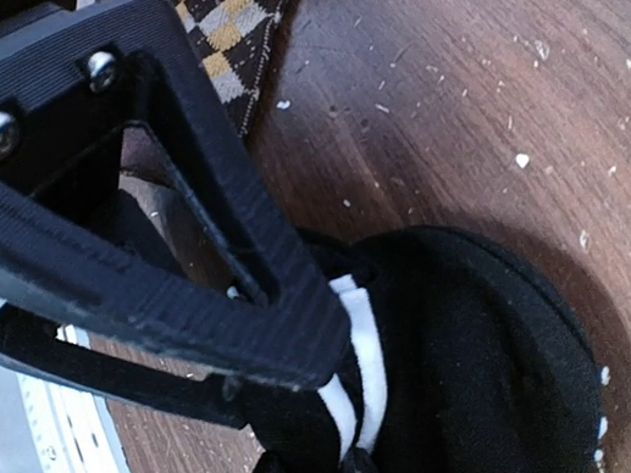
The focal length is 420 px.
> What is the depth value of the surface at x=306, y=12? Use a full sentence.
The estimated depth of the surface at x=306, y=12 from the camera is 12.1 centimeters.
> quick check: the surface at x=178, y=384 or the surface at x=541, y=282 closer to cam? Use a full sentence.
Of the surface at x=178, y=384 and the surface at x=541, y=282, the shallower in depth is the surface at x=541, y=282.
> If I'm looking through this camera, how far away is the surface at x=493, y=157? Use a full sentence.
Looking through the camera, the surface at x=493, y=157 is about 8.7 centimeters away.
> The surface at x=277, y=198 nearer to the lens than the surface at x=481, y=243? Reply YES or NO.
NO
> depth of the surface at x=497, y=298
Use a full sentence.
From where the picture was taken, the surface at x=497, y=298 is about 8.2 centimeters away.
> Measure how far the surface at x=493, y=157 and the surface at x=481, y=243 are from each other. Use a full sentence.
The real-world distance between the surface at x=493, y=157 and the surface at x=481, y=243 is approximately 2.0 centimeters.
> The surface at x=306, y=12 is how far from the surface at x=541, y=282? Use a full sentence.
The estimated distance from the surface at x=306, y=12 to the surface at x=541, y=282 is 10.5 centimeters.
